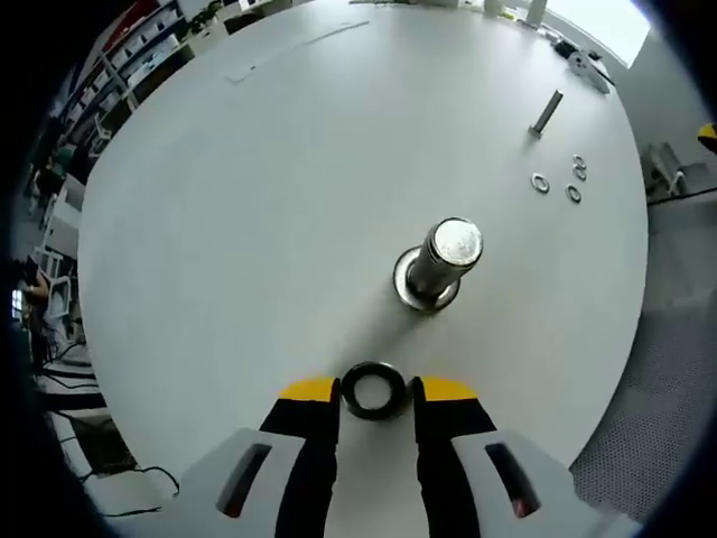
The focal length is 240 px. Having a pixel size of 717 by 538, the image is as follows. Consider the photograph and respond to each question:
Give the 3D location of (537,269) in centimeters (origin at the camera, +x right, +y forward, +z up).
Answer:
(11.7, 13.9, 0.4)

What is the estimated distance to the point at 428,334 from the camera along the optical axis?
0.439ft

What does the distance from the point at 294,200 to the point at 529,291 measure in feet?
0.583

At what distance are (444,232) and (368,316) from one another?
0.080m

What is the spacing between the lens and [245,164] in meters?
0.173

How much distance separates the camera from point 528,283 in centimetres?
13.8

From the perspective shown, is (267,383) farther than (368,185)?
No

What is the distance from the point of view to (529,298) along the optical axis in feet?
0.443

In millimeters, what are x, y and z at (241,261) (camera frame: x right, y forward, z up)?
(-93, 150, 9)

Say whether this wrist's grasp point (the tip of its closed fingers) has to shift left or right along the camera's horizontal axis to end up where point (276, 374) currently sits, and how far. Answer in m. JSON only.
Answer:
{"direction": "left", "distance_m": 0.058}

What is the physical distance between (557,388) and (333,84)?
0.350m

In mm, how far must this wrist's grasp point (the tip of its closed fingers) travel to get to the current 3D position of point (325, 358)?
27

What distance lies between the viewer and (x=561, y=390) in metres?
0.117

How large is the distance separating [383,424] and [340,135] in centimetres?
21.5

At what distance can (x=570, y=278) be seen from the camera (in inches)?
5.36

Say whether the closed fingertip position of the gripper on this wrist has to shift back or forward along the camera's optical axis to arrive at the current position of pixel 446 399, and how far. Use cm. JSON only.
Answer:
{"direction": "back", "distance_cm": 4.6}

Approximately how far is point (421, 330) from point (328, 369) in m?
0.060

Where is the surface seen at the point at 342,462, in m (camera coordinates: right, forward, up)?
(-0.019, 0.115, -0.119)

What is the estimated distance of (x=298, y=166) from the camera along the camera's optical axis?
0.167m

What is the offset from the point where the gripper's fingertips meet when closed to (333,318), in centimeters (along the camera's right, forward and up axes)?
(-2.1, 1.4, 2.4)

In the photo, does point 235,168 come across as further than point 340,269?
Yes

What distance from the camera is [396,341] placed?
0.439ft

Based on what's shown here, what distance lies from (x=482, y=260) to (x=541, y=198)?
0.287 feet

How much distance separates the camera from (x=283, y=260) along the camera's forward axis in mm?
148
